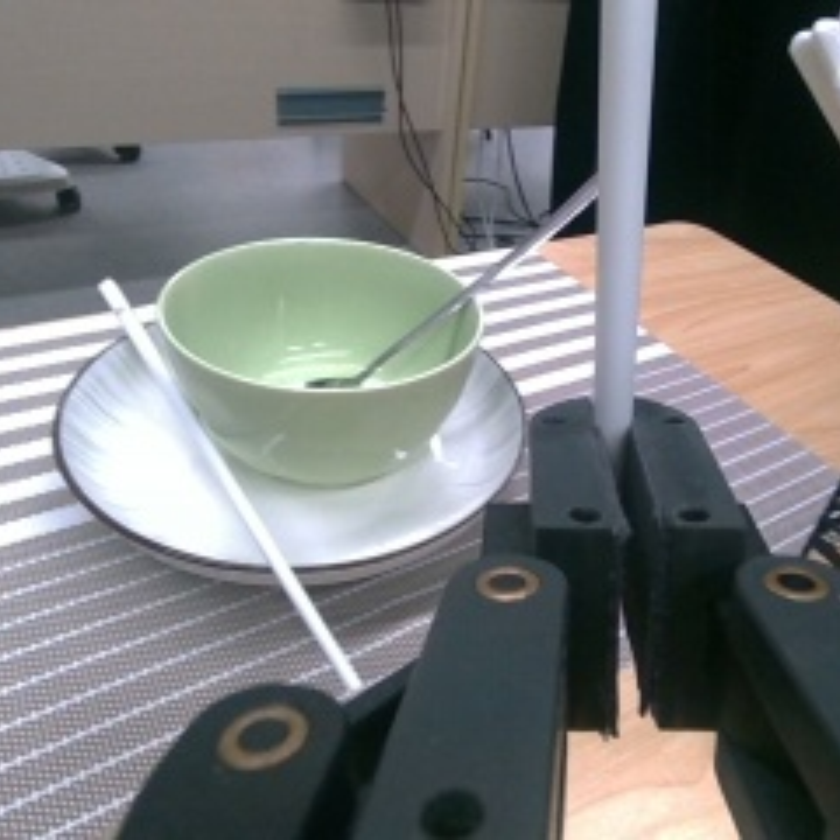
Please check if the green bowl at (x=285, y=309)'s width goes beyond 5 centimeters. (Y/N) Y
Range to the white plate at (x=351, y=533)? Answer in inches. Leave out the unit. 11.3
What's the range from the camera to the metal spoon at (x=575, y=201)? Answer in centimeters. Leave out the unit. 31.1
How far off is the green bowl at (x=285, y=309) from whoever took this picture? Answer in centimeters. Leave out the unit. 33.5
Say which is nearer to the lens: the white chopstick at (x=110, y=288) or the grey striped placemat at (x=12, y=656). grey striped placemat
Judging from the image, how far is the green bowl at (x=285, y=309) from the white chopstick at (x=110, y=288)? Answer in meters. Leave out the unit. 0.080
